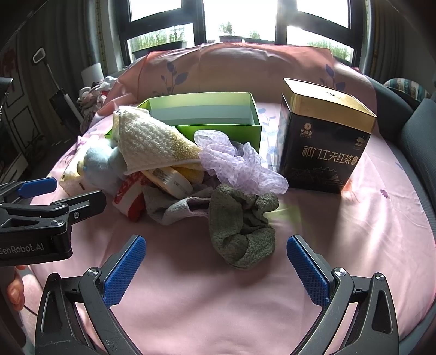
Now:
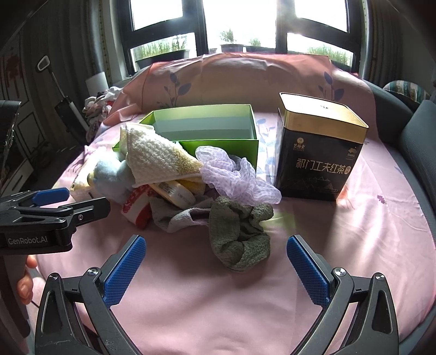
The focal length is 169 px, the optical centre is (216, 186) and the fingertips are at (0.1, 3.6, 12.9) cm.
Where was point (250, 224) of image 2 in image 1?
[254, 215]
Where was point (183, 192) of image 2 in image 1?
[180, 180]
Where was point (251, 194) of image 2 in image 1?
[257, 182]
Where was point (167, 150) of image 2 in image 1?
[163, 133]
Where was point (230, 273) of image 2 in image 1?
[233, 270]
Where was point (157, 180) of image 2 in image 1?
[151, 166]
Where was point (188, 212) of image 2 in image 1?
[185, 202]
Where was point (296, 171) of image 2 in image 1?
[301, 160]
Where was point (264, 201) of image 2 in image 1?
[270, 190]
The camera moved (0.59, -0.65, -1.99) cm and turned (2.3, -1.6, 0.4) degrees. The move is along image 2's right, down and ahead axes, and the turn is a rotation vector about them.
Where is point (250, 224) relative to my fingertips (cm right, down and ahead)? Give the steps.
Match in image 1: (254, 215)
Lens distortion: small
With the camera's turn undone = (254, 215) rotated by (-2.3, 1.6, -0.4) degrees = (260, 222)
Parallax in x = 260 - 250 = 10 px
Pixels from centre = 260 - 216 = 44 px
Depth = (focal length * move right - pixels from centre * move ahead) / parallax = (169 * 0.59 - 44 * (-1.99)) / 10 = (99.71 - (-87.56)) / 10 = 187.27 / 10 = 18.7 cm
Right of the camera ≈ 3.9 cm
Down from the camera ≈ 4.3 cm
Offset = (right, down, depth) - fingertips = (3.9, 4.3, 18.7) - (0.1, 3.6, 12.9) = (3.8, 0.7, 5.8) cm
If I closed now, would that point be between the fingertips? no
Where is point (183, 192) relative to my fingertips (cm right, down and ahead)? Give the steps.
Match in image 1: (180, 180)
Lens distortion: small
With the camera's turn undone = (180, 180) rotated by (-2.3, 1.6, -0.4) degrees = (185, 187)
Parallax in y = 187 - 192 = -5 px, too small to triangulate
Estimated depth ≈ 21.2 cm
Right of the camera = (x - centre x) * depth / focal length = (183 - 216) * 21.2 / 169 = -4.1 cm
Down from the camera = (y - centre y) * depth / focal length = (192 - 186) * 21.2 / 169 = 0.8 cm
Offset = (right, down, depth) - fingertips = (-4.1, 0.8, 21.2) - (0.1, 3.6, 12.9) = (-4.2, -2.8, 8.3) cm
If I closed now, would that point be between the fingertips? no
